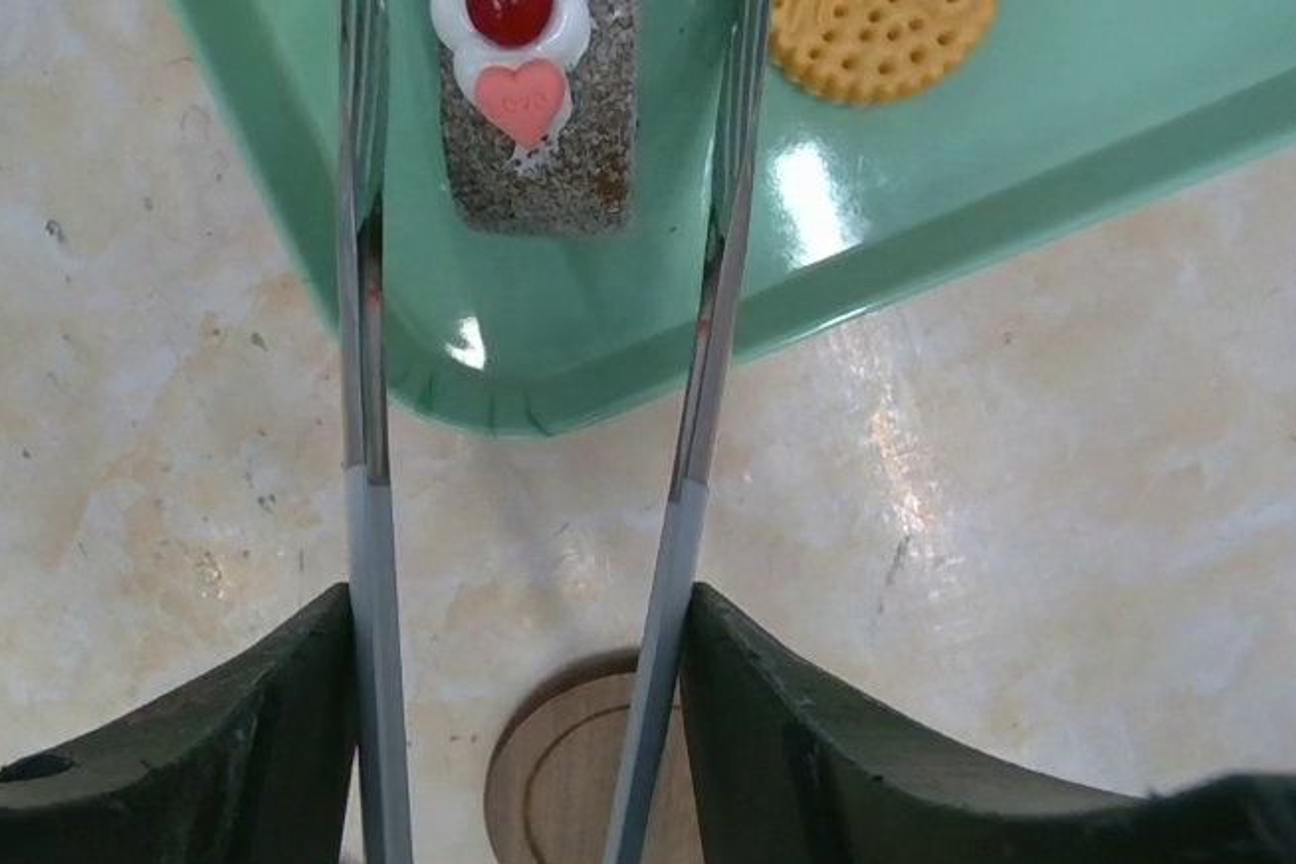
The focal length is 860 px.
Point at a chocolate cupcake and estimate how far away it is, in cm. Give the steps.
Pixel: (530, 109)
Edge pixels: (440, 117), (635, 117)
Apparent span = 635 - 440 = 195 px
Actual span ≈ 3.2 cm
Depth = focal length · actual span / apparent span = 860 · 3.2 / 195 = 14.1 cm
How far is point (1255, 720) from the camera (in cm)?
21.0
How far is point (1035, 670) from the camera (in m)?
0.213
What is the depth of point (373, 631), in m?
0.129
